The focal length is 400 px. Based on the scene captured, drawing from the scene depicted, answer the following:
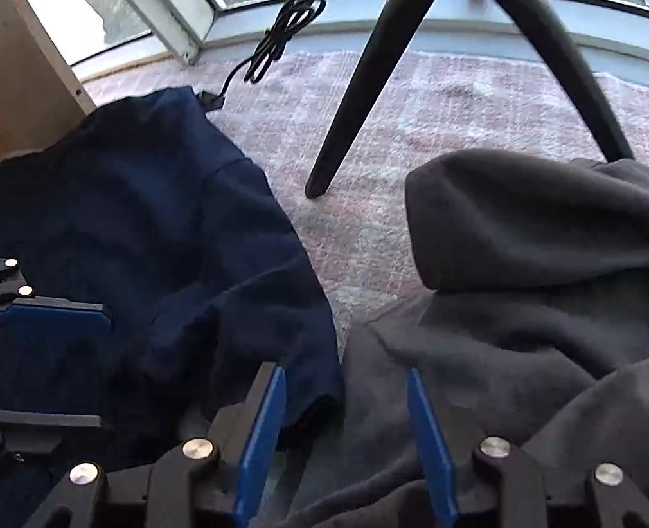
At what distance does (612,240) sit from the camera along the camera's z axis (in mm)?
101

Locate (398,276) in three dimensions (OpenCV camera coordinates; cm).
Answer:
(3.8, 0.7, 20.1)

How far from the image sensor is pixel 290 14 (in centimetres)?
16.8

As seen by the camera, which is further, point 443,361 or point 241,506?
point 443,361

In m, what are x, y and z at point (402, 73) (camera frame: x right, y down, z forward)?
(0.053, -0.134, 0.253)

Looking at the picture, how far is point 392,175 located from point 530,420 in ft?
0.54

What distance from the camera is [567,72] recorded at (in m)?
0.12

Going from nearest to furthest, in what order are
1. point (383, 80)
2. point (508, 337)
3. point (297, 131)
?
point (508, 337) → point (383, 80) → point (297, 131)

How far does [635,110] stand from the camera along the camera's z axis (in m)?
0.18

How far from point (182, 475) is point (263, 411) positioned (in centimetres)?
2.8

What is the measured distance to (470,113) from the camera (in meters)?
0.22

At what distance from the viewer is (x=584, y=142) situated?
18.9 centimetres

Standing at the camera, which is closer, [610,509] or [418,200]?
[610,509]

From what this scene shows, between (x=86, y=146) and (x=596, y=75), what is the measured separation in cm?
44.8

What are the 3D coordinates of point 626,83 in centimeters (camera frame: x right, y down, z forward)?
(19.8, -12.2, 18.6)

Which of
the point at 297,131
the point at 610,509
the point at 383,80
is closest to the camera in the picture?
the point at 610,509

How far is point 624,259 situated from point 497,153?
5.4 centimetres

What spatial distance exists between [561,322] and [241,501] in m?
0.10

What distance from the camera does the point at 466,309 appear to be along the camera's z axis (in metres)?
0.12

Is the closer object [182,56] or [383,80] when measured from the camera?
[383,80]

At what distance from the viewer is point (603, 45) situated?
0.19m

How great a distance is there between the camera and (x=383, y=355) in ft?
0.45

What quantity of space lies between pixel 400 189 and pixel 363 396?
127 millimetres
